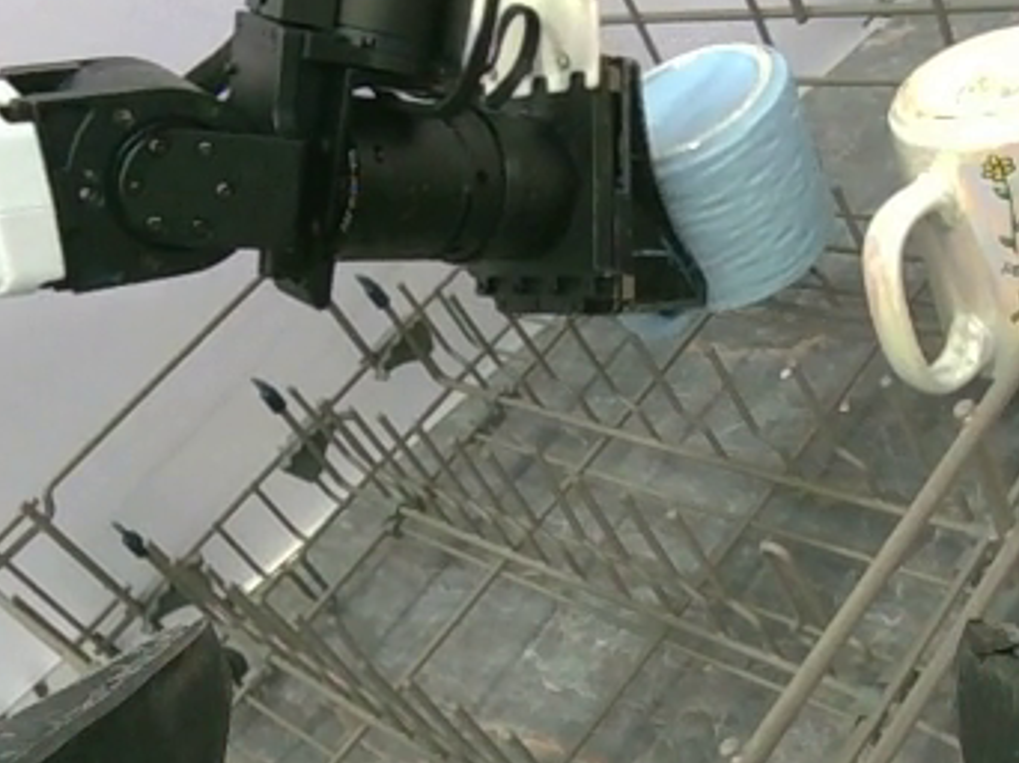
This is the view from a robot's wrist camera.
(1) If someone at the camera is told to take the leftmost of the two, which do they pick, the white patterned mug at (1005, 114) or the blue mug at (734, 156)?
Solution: the blue mug
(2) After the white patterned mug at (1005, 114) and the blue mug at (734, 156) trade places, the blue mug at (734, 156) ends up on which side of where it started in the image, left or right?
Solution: right
